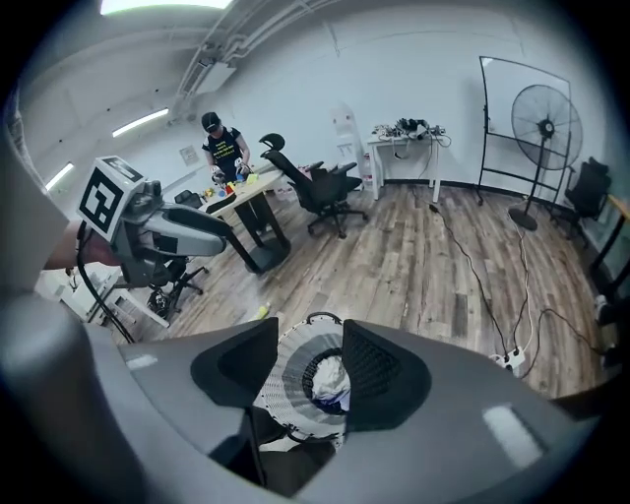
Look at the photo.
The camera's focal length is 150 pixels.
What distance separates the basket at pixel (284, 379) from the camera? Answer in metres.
0.48 m
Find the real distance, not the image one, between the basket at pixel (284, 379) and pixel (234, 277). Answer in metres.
1.24 m
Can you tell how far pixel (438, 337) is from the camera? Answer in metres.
0.57 m
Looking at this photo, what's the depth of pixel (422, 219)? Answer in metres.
1.28 m
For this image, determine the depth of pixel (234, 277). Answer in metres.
1.46 m
